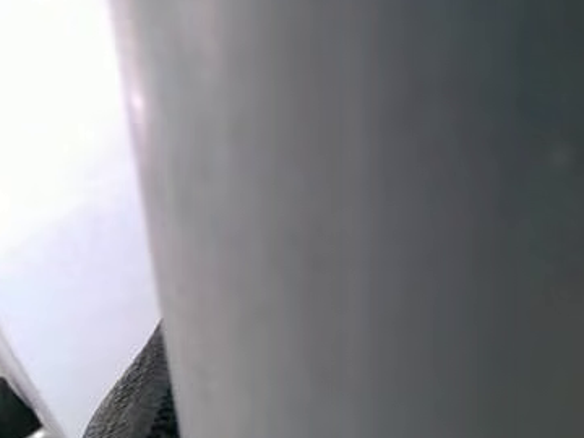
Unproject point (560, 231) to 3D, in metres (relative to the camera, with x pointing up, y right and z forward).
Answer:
(-0.001, 0.020, 0.050)

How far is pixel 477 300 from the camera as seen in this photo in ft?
0.170

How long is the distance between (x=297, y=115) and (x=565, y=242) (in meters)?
0.022

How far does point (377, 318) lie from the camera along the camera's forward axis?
54mm

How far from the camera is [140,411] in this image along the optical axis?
69mm

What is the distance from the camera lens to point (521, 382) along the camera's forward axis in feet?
0.179

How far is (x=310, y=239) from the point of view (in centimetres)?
5.3

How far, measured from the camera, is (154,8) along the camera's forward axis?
53mm

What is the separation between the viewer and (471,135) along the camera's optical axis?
48 mm

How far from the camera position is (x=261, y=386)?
0.199ft

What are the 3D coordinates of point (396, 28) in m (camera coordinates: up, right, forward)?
(0.013, 0.007, 0.046)

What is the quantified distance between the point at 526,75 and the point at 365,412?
1.21 inches

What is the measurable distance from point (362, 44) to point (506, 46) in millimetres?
10

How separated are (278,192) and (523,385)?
0.084 ft

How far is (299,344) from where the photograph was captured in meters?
0.057

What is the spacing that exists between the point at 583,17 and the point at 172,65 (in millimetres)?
31

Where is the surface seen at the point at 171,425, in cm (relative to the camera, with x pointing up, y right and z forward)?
(-2.1, -1.2, 6.8)

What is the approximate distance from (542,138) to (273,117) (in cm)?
2.0
